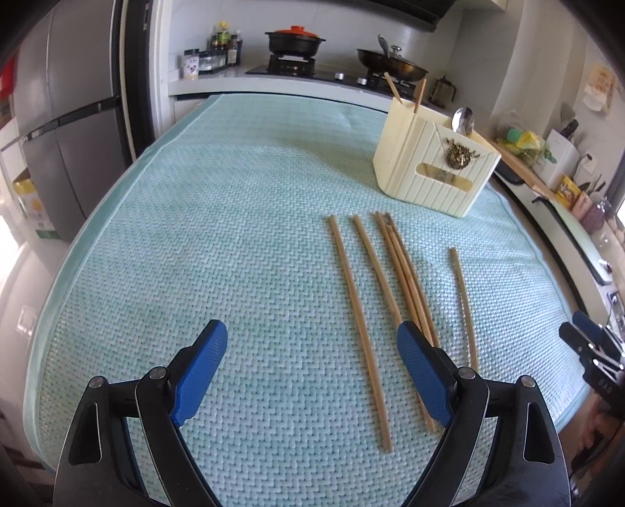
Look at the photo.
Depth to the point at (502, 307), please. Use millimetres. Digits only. 222
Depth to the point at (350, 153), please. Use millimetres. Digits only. 394
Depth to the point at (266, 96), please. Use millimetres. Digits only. 586
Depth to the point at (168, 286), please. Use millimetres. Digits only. 178
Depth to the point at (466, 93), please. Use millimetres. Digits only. 805
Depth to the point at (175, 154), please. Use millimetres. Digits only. 316
